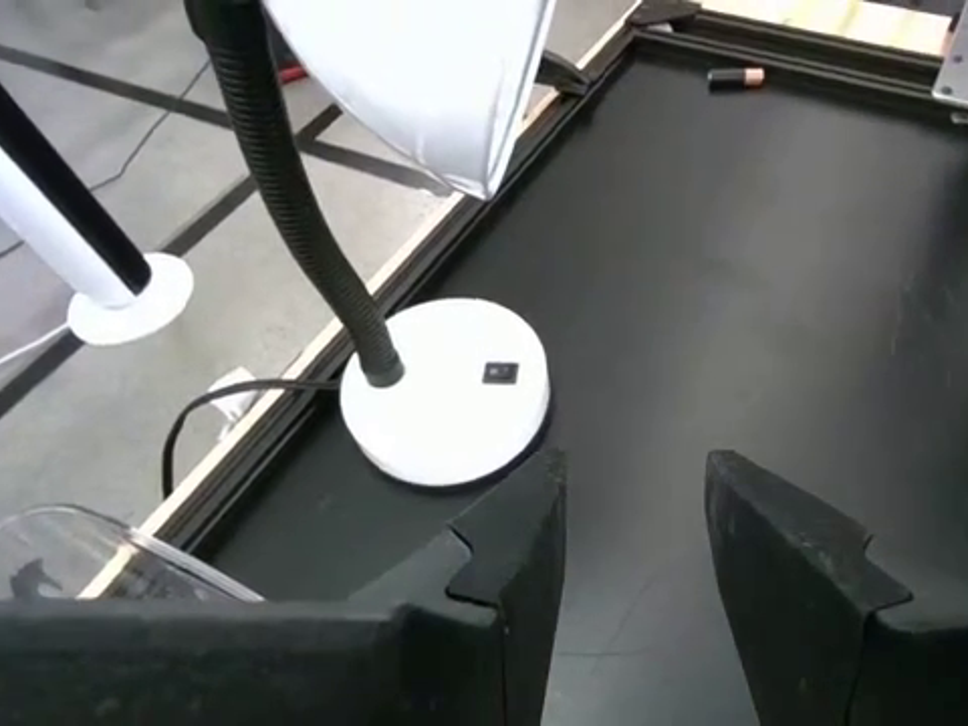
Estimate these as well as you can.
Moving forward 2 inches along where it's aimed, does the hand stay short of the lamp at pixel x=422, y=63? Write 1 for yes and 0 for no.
1
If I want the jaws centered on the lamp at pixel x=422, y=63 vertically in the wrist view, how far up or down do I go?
Up 2.8 inches
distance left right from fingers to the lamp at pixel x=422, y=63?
Left 1.9 inches
